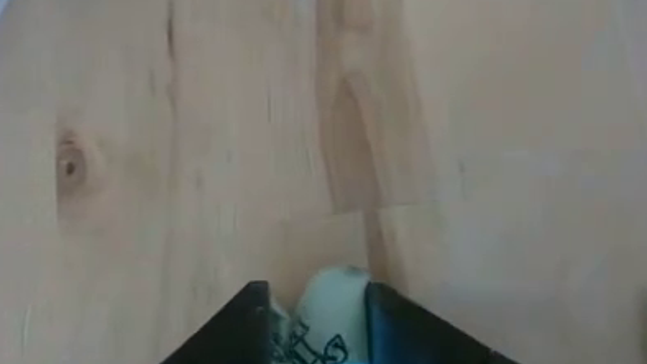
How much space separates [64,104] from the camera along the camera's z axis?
4.99 inches

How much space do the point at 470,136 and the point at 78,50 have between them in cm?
9.7

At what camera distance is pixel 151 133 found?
124 mm

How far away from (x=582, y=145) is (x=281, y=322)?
73mm

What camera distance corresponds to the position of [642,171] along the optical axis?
0.381ft

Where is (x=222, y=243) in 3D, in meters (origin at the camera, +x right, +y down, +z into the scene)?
(-0.023, 0.014, 0.117)

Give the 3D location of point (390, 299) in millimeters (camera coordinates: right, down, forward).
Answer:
(12, 21, 97)

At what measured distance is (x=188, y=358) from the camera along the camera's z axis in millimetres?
69

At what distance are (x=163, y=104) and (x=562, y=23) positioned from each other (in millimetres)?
92

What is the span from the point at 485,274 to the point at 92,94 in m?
0.100

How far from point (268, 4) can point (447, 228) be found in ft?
0.222

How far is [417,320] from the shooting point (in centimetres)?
8.7

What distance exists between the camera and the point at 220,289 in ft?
0.376

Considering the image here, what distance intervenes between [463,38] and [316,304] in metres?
0.068

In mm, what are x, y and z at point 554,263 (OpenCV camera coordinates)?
(47, 17, 113)

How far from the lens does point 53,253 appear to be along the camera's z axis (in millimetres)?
118

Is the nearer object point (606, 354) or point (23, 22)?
point (606, 354)

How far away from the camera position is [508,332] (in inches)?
4.33

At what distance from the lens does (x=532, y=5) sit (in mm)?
126
